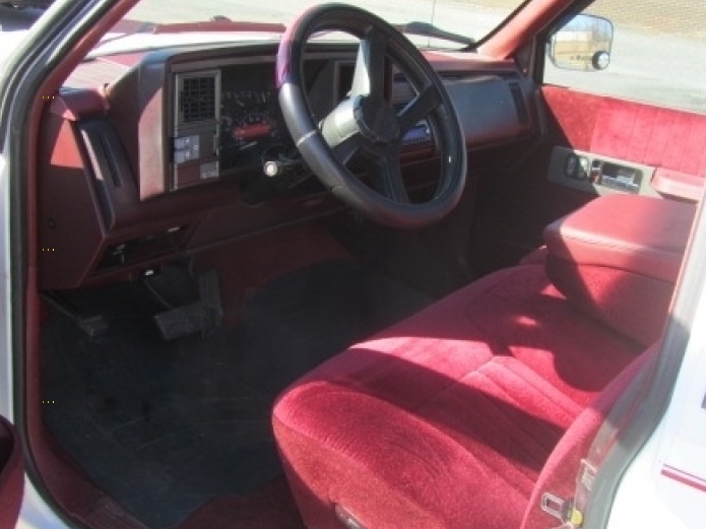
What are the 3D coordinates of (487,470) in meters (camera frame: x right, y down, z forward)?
(0.25, 0.38, 1.56)

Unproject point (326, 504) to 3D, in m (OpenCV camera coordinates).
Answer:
(-0.05, 0.47, 1.66)

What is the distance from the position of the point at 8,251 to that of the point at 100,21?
1.64ft

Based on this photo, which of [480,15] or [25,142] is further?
[480,15]

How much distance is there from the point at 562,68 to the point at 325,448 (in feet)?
6.85

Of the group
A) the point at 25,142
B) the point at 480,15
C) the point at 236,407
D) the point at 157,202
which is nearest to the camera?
the point at 25,142

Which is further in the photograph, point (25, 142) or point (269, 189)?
point (269, 189)

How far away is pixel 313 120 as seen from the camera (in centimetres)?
178

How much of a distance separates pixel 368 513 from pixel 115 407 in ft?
3.58

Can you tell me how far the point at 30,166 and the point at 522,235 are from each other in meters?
1.97

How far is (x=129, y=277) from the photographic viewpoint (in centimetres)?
251

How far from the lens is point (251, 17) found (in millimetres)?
2708

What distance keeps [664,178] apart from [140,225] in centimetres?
174

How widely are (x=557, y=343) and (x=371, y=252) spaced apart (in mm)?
1235

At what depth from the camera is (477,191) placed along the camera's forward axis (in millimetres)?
3273

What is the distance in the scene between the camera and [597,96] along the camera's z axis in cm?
303

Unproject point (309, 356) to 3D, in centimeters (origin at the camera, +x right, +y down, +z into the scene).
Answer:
(-14, 31, 280)

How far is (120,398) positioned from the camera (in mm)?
2423

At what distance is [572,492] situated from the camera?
118 centimetres

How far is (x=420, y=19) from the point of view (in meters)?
2.94

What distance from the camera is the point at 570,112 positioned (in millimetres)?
3101

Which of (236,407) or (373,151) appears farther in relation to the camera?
(236,407)

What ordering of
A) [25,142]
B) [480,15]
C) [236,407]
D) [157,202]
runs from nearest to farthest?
[25,142] → [157,202] → [236,407] → [480,15]
